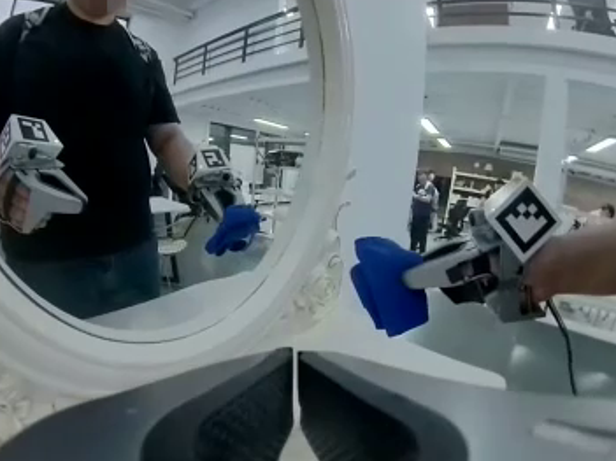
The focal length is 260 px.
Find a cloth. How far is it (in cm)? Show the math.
Position in the image: (390, 288)
Opposite edges: (382, 238), (394, 336)
Size in pixels = sqrt((394 - 382)**2 + (336 - 238)**2) = 99 px
Physical size ~ 13.1 cm
Depth = focal length * physical size / size in pixels = 260 * 13.1 / 99 = 34.4 cm
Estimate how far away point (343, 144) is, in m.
0.45
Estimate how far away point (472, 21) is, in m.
2.19
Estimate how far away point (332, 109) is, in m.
0.43
